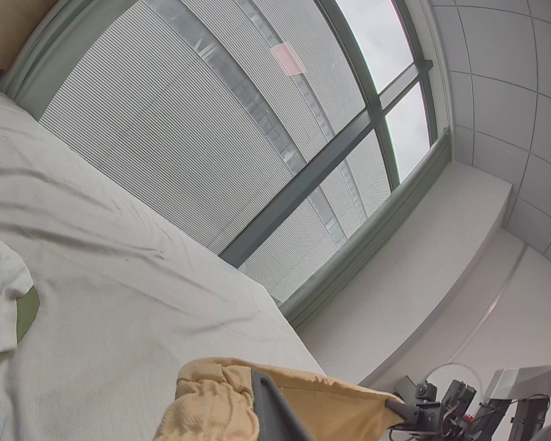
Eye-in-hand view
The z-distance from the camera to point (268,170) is 1.43 m.
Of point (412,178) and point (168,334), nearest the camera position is point (168,334).
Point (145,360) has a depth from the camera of 0.27 m.
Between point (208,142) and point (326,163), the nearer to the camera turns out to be point (208,142).
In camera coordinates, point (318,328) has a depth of 1.93 m.
